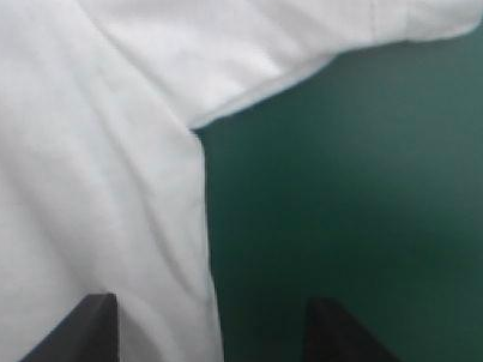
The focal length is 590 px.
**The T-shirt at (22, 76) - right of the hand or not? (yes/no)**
no

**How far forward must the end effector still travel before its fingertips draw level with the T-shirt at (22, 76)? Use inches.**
Measured along the approach axis, the fingertips are short of the T-shirt at (22, 76) by 0.7 in.

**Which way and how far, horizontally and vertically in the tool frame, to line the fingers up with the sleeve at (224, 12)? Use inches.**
The in-plane displacement from the gripper axis to the sleeve at (224, 12) amounts to 0.1 in right and 2.5 in up.

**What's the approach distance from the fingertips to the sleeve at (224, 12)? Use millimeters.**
Only counting the approach direction, the sleeve at (224, 12) is forward of the fingertip plane by 21 mm.

